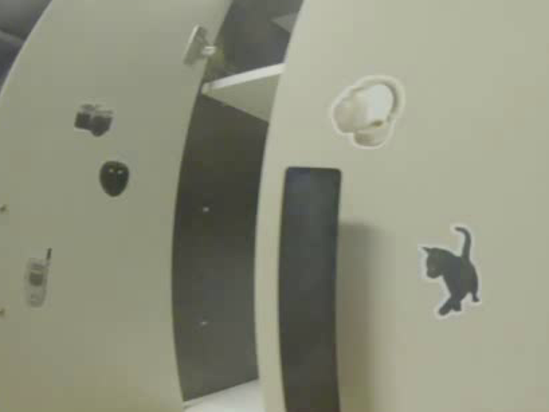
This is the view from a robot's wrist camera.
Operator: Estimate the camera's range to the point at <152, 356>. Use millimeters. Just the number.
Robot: 461
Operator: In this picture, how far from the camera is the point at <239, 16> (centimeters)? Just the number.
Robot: 57.7
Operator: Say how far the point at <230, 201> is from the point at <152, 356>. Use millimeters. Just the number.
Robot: 257
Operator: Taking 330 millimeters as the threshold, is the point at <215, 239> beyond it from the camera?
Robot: yep
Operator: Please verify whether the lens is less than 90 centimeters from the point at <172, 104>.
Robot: yep
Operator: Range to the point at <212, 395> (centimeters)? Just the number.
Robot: 54.2
